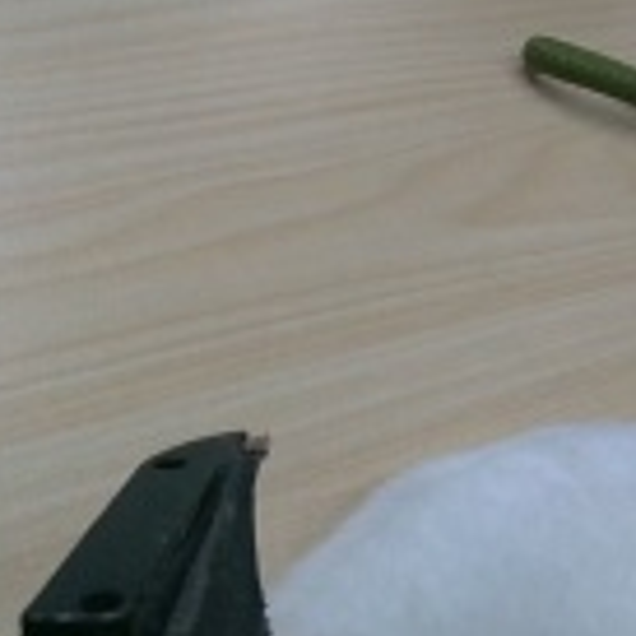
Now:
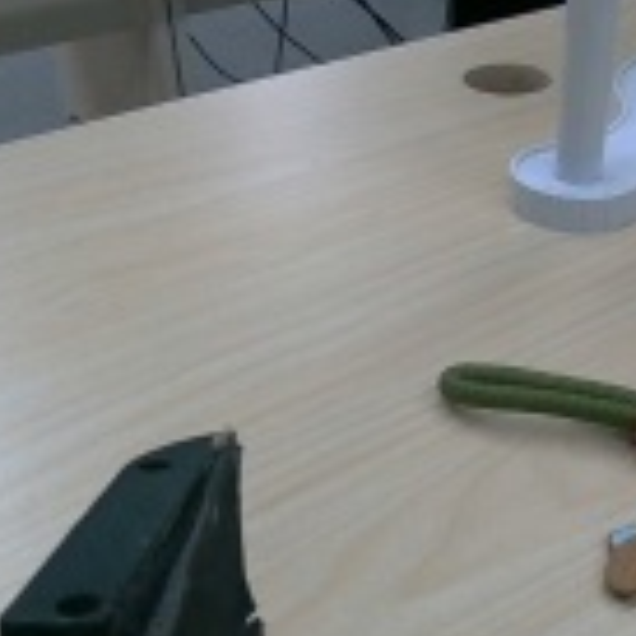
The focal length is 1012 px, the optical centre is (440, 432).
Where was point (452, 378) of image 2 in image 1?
[540, 45]
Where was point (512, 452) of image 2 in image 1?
[586, 132]
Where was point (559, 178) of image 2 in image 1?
out of view
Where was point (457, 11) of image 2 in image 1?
out of view
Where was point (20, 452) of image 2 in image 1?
out of view
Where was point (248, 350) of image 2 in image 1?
out of view
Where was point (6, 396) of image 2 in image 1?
out of view
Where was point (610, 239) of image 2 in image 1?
out of view
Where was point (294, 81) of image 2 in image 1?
out of view
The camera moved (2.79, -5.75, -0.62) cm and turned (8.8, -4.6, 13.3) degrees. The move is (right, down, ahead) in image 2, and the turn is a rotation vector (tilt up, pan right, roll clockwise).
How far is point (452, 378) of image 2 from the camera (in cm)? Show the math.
Same point in image 1: (540, 45)
Lens distortion: small
Without the rotation = (540, 45) rotated by (-8.8, 4.6, -13.3) degrees = (545, 190)
Disparity in y = 190 - 378 = -188 px
Pixels from centre = 190 - 432 = -242 px
Depth = (focal length · move down - pixels from centre · move ahead) / disparity = (1012 · (-5.75) - (-242) · (-0.62)) / (-188) = (-5819 - 150.04) / (-188) = -5969.04 / (-188) = 31.8 cm
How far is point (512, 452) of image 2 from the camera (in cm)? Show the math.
Same point in image 1: (586, 132)
Lens distortion: small
Without the rotation = (586, 132) rotated by (-8.8, 4.6, -13.3) degrees = (609, 257)
Disparity in y = 257 - 452 = -195 px
Pixels from centre = 257 - 432 = -175 px
Depth = (focal length · move down - pixels from centre · move ahead) / disparity = (1012 · (-5.75) - (-175) · (-0.62)) / (-195) = (-5819 - 108.5) / (-195) = -5927.5 / (-195) = 30.4 cm
